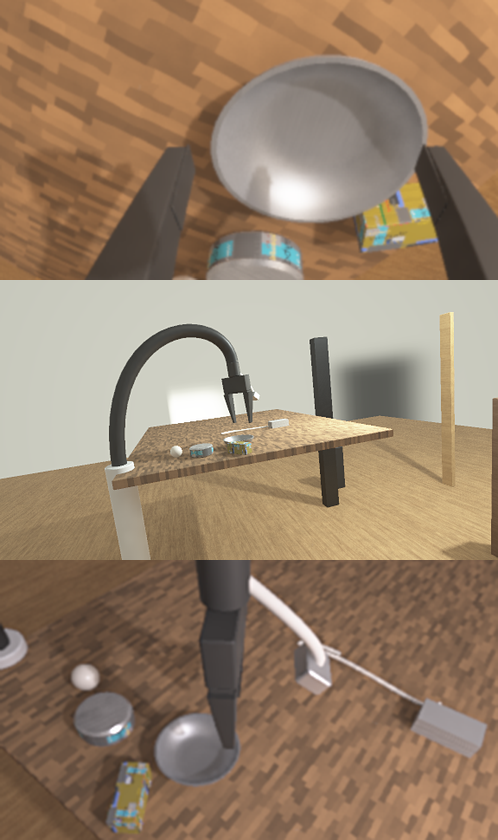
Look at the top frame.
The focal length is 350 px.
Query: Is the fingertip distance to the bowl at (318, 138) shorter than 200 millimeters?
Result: Yes.
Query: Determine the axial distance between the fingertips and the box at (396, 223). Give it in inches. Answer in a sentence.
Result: Counting only the direction the gripper points, the box at (396, 223) is ahead of the jaw tips by 1.7 inches.
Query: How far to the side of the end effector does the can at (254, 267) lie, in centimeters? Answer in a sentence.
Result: The side offset from the fingertips to the can at (254, 267) works out to 3.1 centimeters left.
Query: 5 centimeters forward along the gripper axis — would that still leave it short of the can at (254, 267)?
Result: No.
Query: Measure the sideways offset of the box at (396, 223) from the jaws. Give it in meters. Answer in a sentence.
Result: The lateral offset of the box at (396, 223) from the gripper fingertips is 0.070 meters right.
